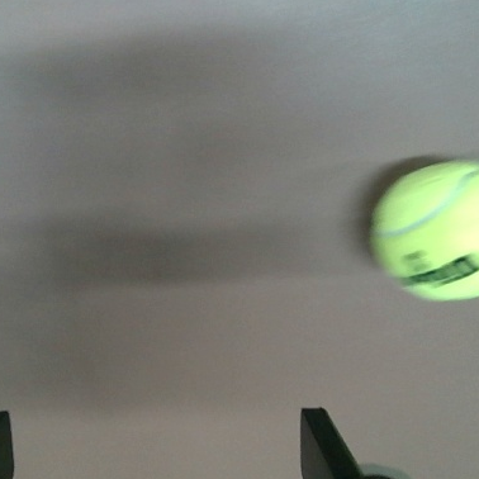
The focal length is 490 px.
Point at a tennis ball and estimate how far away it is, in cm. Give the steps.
Pixel: (455, 224)
Edge pixels: (454, 161), (454, 299)
Size in the image = 299 - 161 = 138 px
True size ≈ 6.4 cm
Depth = focal length · true size / size in the image = 490 · 6.4 / 138 = 22.7 cm
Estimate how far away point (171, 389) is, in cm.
34.0
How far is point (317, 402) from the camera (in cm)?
33.0
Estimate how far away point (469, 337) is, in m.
0.297
